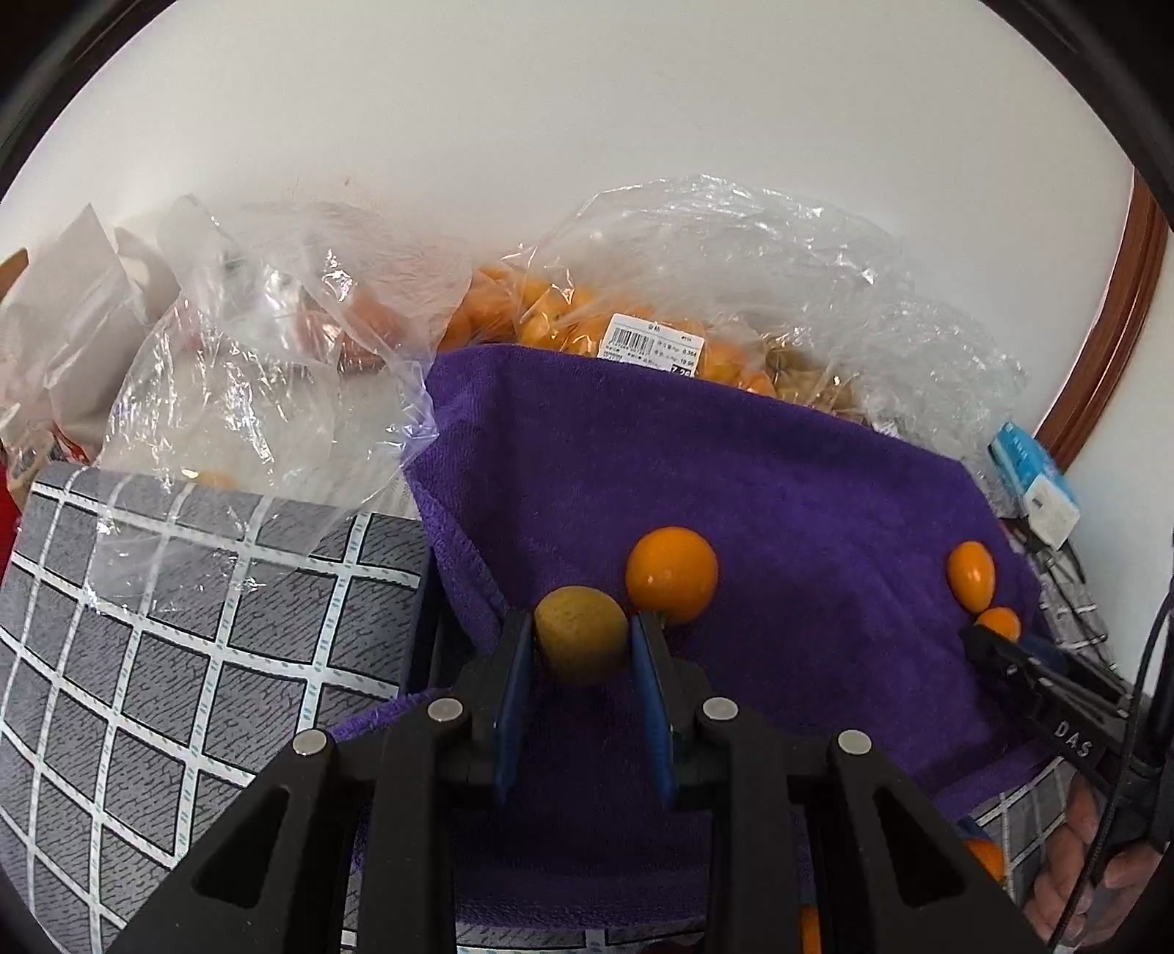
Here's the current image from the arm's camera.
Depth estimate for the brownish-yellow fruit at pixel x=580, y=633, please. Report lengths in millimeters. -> 111
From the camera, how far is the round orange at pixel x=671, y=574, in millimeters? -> 137
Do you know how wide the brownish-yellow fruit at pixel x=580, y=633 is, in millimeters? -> 24
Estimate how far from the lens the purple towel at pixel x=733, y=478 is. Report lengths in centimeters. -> 21.2
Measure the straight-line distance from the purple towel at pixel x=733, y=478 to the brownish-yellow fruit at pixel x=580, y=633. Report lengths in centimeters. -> 13.5
